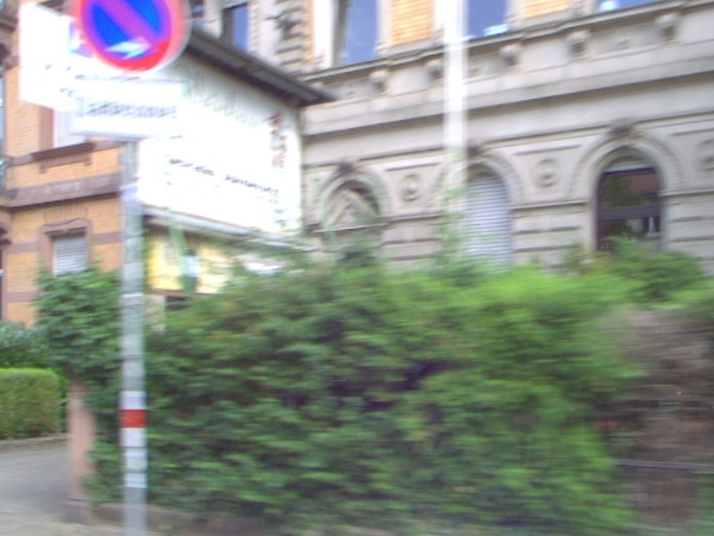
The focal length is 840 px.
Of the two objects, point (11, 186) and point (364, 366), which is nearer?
point (364, 366)

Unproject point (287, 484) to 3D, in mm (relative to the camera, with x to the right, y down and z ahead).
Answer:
(-521, 1571, 6288)

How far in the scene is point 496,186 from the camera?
12.7 metres

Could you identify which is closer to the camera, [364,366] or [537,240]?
[364,366]

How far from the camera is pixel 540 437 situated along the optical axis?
18.1 feet

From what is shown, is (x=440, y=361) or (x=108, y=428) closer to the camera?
(x=440, y=361)

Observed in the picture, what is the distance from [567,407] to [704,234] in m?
6.29

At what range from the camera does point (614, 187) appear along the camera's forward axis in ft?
41.0

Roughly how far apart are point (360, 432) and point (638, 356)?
2.16 m

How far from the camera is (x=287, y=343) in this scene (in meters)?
6.41

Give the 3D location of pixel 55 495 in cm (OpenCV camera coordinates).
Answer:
(-334, 242, 933)

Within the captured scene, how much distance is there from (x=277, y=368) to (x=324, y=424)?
1.84 ft

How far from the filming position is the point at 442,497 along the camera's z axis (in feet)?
19.3

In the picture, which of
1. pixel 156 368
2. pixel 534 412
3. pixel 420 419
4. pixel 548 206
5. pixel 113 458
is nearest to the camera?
pixel 534 412

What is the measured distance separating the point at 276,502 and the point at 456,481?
4.78ft

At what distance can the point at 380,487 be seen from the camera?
6050mm

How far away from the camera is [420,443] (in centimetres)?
587

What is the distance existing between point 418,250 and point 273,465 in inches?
269

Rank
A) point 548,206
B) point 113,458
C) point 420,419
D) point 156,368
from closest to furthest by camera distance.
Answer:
point 420,419, point 156,368, point 113,458, point 548,206

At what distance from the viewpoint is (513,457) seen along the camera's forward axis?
5.60 metres

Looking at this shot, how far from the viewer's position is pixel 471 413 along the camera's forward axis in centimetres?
572

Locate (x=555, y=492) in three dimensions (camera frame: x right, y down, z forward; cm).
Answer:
(131, 142, 537)

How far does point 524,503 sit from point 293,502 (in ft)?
6.09
